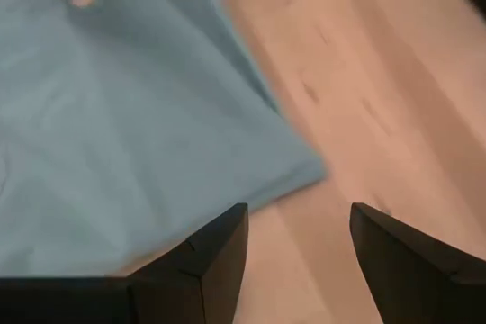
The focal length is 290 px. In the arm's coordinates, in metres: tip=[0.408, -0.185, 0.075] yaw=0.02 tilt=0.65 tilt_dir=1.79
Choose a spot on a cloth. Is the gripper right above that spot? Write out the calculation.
Cloth: at (139, 138)
Where the gripper would land: (306, 226)
Offset right in the image ≈ -0.120 m
Offset up in the image ≈ 0.064 m
Image right, in the arm's axes = (cos(yaw), sin(yaw)) = (cos(0.02), sin(0.02)) = (1.000, 0.020)
Image up, in the arm's axes = (-sin(yaw), cos(yaw)) = (-0.020, 1.000)
Move = offset right × image right + offset up × image up = -0.120 × (1.000, 0.020) + 0.064 × (-0.020, 1.000) = (-0.121, 0.062) m
Goal = tip + move = (0.408, -0.185) + (-0.121, 0.062) = (0.287, -0.123) m
Length of the move = √((-0.121)² + 0.062²) = 0.136 m
Lined up (within 0.02 m)? 0.136 ≥ 0.02, so no
